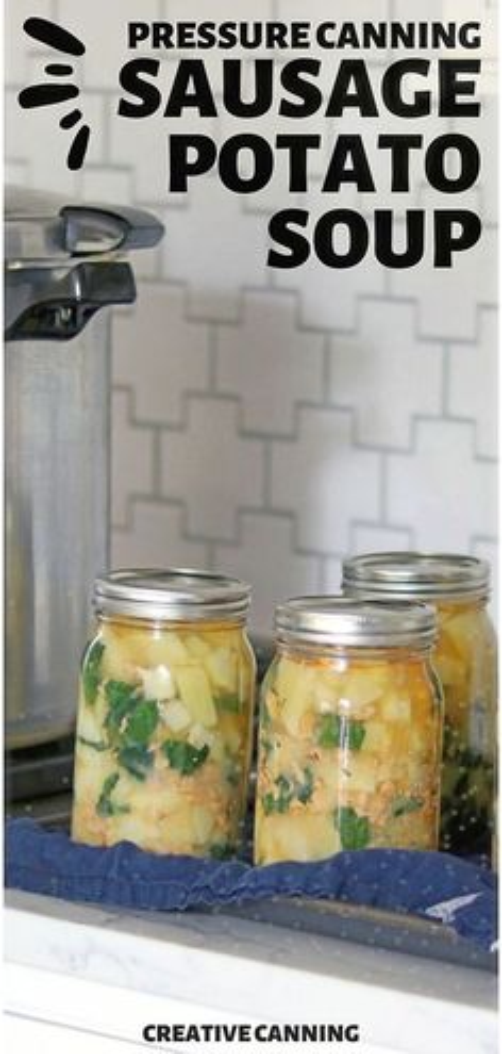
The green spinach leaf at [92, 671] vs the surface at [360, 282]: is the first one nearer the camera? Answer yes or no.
yes

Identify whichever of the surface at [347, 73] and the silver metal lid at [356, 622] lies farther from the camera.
the surface at [347, 73]

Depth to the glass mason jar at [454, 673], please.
~217 centimetres

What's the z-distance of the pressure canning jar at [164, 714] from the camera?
~211 centimetres

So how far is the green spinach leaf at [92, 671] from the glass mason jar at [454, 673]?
~21 centimetres

